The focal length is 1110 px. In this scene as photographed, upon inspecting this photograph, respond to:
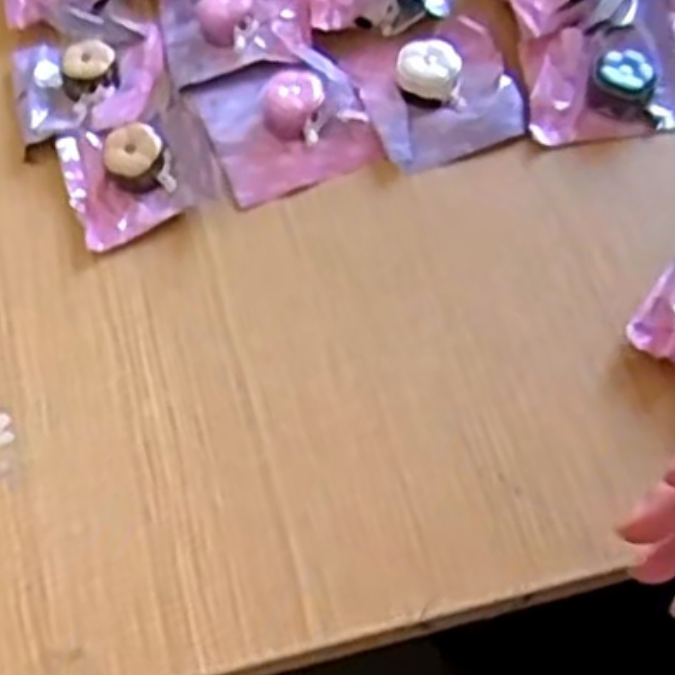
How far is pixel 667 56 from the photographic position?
610 millimetres

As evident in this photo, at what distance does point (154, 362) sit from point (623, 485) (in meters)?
0.223

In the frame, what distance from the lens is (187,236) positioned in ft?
1.893

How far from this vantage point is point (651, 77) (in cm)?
58.7

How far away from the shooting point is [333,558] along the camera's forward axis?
494mm

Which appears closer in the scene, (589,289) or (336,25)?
(589,289)

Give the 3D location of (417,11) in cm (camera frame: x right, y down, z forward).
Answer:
(4.6, -18.8, 63.2)

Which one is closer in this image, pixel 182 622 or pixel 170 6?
pixel 182 622

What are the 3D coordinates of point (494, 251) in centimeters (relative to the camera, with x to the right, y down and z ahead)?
(7.9, -4.4, 57.1)

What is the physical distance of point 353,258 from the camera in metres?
0.571

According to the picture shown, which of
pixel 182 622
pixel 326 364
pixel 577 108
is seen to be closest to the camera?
pixel 182 622

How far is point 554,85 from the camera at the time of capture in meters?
0.602

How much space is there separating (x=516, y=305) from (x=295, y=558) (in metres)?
0.169

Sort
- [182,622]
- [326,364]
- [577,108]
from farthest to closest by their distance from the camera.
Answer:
[577,108]
[326,364]
[182,622]

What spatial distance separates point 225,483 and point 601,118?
0.276 m

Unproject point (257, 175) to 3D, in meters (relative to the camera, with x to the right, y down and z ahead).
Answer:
(-0.044, -0.088, 0.593)

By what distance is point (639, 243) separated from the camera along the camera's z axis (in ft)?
1.865

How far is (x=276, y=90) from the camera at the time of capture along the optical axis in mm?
594

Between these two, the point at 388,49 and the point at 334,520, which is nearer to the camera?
the point at 334,520

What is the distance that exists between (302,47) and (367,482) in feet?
0.836

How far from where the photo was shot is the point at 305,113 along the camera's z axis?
0.594m

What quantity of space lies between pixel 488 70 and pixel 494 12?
41 mm

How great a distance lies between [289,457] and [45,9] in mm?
293
